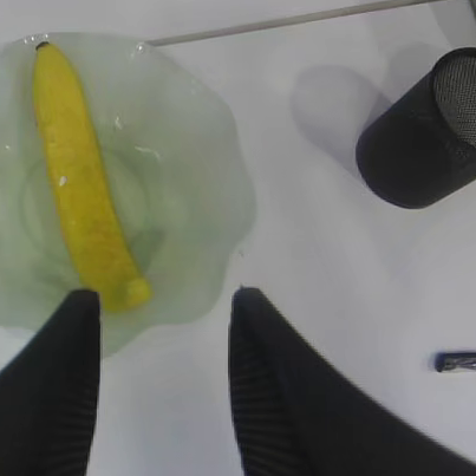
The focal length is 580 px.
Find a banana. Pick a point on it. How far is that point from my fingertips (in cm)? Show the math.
Where the fingertips would meet: pixel (166, 331), depth ≈ 12.0 cm
Banana: pixel (92, 235), depth ≈ 36.8 cm
Forward = object depth - fingertip depth = 36.8 - 12.0 = 24.8 cm
Right of the fingertips ≈ -4.2 cm
Down from the fingertips ≈ 0.4 cm
Total distance = √(forward² + right² + down²) = √(24.8² + (-4.2)² + 0.4²) = 25.2 cm
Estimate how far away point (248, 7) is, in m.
0.515
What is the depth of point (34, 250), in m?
0.398
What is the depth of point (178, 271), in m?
0.386
